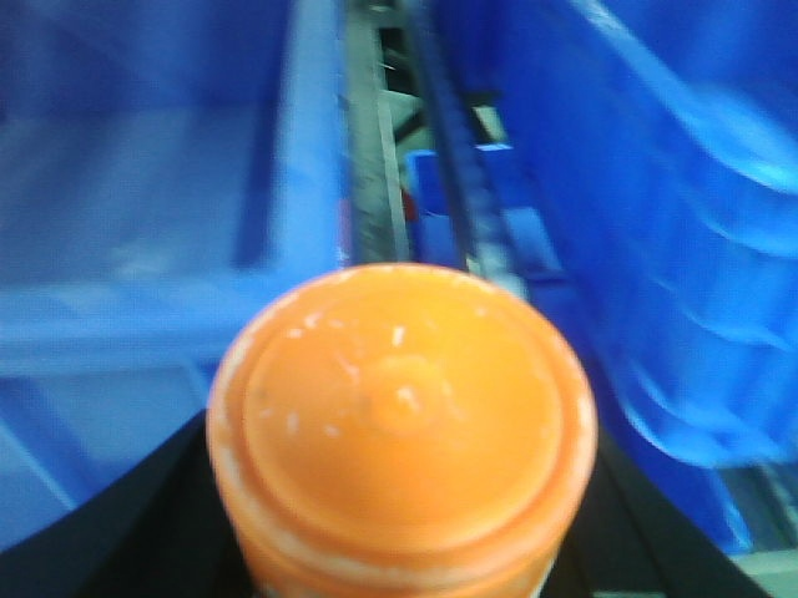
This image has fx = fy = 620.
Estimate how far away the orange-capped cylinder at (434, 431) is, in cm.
7.8
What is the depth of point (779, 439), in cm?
27.4
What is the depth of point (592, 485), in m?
0.086
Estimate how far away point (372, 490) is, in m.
0.071
